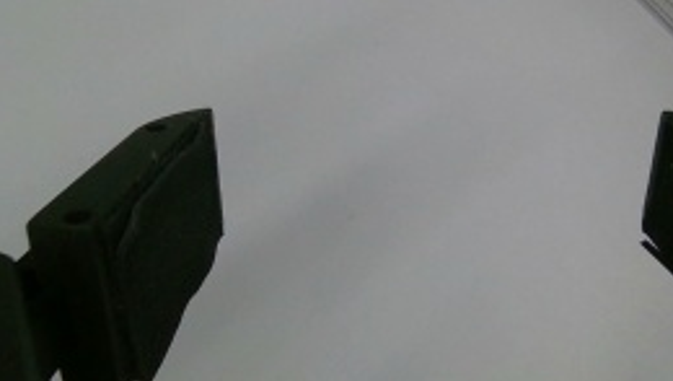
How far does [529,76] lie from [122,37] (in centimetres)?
19.7

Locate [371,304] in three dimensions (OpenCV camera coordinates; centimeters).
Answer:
(1.5, 4.6, 23.1)

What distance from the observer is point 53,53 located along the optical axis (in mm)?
244

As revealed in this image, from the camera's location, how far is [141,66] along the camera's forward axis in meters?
0.25

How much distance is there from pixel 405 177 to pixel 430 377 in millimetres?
84

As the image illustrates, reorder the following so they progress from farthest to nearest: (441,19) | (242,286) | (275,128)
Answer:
(441,19) > (275,128) > (242,286)

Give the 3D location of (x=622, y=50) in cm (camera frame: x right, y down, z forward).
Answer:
(16.4, -8.0, 30.1)

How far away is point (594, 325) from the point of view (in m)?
0.24

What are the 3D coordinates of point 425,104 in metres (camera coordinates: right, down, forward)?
(0.043, -0.041, 0.267)

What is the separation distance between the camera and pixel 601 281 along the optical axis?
25.0 cm

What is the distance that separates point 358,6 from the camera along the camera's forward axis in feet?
0.92

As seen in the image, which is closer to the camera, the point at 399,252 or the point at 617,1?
the point at 399,252

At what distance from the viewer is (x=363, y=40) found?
273mm

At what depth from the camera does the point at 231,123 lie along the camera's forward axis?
247 millimetres

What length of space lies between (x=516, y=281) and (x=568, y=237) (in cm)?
3.6

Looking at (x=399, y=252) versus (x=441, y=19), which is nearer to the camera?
(x=399, y=252)

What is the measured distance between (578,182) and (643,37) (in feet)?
0.37

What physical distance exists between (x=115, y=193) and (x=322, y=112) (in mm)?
183

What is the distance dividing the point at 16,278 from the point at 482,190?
212 millimetres

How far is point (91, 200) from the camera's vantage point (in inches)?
3.03

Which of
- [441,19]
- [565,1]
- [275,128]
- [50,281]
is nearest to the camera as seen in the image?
[50,281]

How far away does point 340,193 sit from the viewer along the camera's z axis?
0.24 metres

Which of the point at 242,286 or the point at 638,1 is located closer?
the point at 242,286
